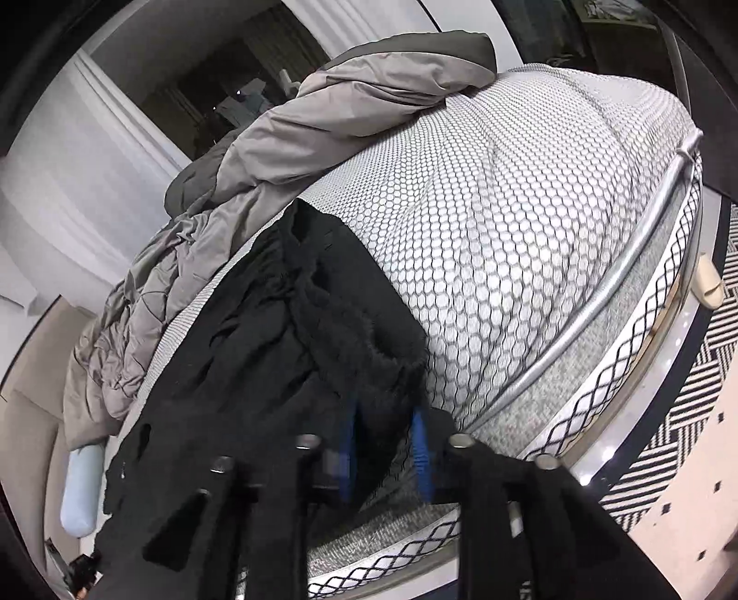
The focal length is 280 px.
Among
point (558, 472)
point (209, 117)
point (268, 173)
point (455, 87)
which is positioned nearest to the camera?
point (558, 472)

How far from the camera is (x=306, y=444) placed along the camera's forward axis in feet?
0.268

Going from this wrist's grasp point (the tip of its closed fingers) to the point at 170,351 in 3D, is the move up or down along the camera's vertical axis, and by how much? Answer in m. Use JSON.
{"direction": "down", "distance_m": 0.061}

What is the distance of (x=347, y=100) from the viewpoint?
1.267 ft

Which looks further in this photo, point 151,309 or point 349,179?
point 151,309

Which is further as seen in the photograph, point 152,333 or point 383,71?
point 152,333

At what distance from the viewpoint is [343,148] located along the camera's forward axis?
1.519 ft

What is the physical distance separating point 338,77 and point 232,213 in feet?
1.224

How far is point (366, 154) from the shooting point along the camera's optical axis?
0.437 m

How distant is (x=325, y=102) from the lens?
1.295ft

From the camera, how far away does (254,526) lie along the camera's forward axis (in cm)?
4.7

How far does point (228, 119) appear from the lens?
215.0 cm

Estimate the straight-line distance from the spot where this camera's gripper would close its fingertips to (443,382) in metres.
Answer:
0.039

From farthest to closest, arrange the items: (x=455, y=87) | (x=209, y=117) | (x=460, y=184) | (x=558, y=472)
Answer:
(x=209, y=117), (x=455, y=87), (x=460, y=184), (x=558, y=472)

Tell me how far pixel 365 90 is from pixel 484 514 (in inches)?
21.07

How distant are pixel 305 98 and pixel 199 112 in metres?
3.002

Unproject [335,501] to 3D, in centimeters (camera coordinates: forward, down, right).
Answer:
(6.9, 5.6, -1.2)

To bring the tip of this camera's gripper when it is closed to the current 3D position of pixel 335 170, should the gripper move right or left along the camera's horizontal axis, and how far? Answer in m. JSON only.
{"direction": "left", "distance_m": 0.082}

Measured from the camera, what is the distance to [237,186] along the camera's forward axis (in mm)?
558

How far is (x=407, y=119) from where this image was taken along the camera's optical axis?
411 millimetres

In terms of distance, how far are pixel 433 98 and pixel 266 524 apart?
531mm

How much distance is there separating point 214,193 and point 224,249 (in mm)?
162

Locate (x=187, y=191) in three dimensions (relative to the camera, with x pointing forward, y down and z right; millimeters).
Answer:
(624, -342, -539)

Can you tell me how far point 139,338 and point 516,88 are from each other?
1.074 m

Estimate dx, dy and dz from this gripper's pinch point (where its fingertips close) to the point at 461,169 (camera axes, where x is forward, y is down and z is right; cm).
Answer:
(10.5, -17.0, 7.8)

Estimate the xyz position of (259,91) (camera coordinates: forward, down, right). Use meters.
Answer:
(2.233, -2.435, -1.297)

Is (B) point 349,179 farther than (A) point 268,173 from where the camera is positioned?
No
